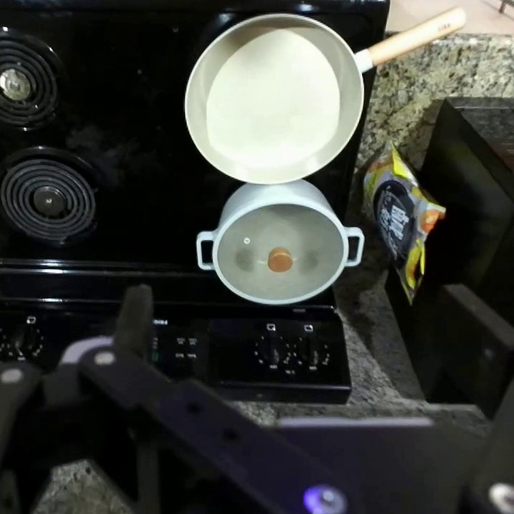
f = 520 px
Input: With the least rotation, the arm should get the stove at (124, 93) off the edge of the image. Should the camera yaw left or right?
Output: right
Input: Tapping the stove at (124, 93) on its left edge sends it which way, toward the centre or away from the centre of the image?
Output: toward the centre
